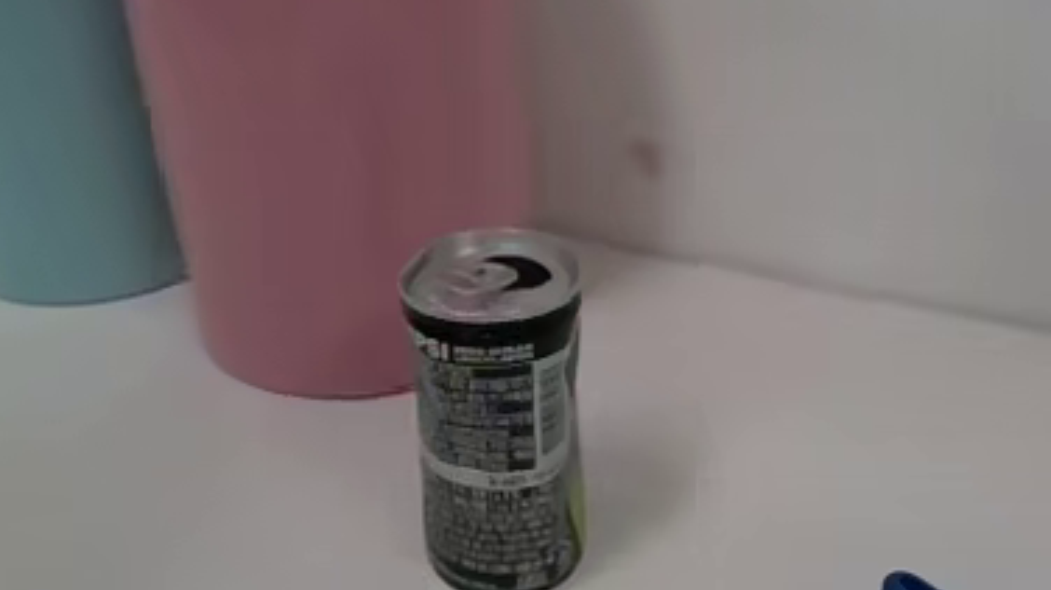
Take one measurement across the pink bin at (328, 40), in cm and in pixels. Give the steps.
Actual size ~ 14.4 cm
Edges: (148, 92), (522, 71)
Size in pixels = sqrt((522 - 148)**2 + (92 - 71)**2) = 375 px
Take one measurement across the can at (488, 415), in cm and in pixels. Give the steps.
Actual size ~ 4.3 cm
Edges: (419, 416), (573, 414)
Size in pixels = sqrt((573 - 419)**2 + (416 - 414)**2) = 154 px
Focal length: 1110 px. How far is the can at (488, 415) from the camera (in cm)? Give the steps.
Depth = focal length * actual size / size in pixels = 1110 * 4.3 / 154 = 31.0 cm
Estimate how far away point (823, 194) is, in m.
0.487
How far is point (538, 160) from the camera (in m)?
0.558
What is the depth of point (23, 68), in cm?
47.0
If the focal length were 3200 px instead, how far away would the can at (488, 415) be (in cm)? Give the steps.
Depth = focal length * actual size / size in pixels = 3200 * 4.3 / 154 = 89.4 cm
